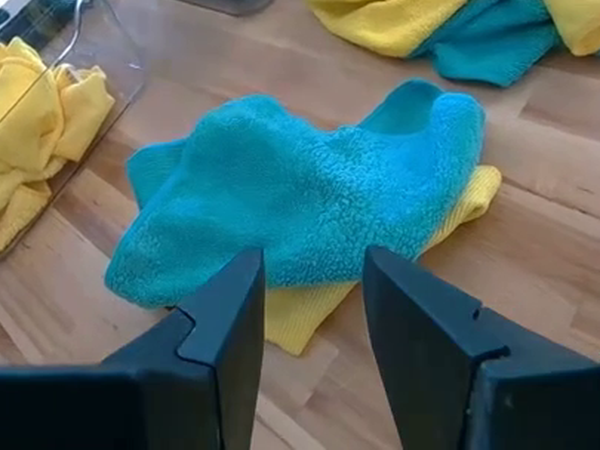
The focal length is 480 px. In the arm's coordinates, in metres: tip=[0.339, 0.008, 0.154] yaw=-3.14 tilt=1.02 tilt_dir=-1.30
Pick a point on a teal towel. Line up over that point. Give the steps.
Teal towel: pixel (297, 213)
Spot straight below the gripper: (431, 398)
Offset right in the picture ~ -0.048 m
Offset up in the picture ~ 0.088 m
Picture right, in the arm's axes = (cos(yaw), sin(yaw)) = (cos(-3.14), sin(-3.14)) = (-1.000, -0.002)
Picture up, in the arm's axes = (-sin(yaw), cos(yaw)) = (0.002, -1.000)
Move = offset right * picture right + offset up * picture up = -0.048 * (-1.000, -0.002) + 0.088 * (0.002, -1.000) = (0.048, -0.088) m
New position = tip + move = (0.339, 0.008) + (0.048, -0.088) = (0.387, -0.080) m
Length of the move = sqrt(0.048**2 + (-0.088)**2) = 0.100 m
Already lined up (within 0.02 m)? 0.100 >= 0.02, so no
